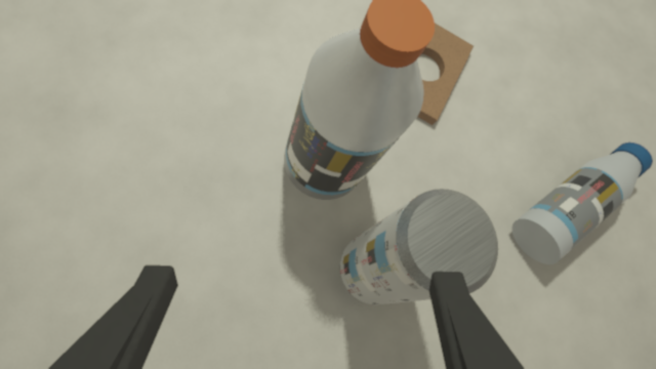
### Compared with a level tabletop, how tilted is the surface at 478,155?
About 0°

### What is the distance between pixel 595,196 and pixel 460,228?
About 7.6 inches

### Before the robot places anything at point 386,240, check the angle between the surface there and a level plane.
About 90°

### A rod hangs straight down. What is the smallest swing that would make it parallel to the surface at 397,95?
About 29°

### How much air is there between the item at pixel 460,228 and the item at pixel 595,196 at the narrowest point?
About 3.7 inches

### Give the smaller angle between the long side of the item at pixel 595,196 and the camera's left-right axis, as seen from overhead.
About 36°

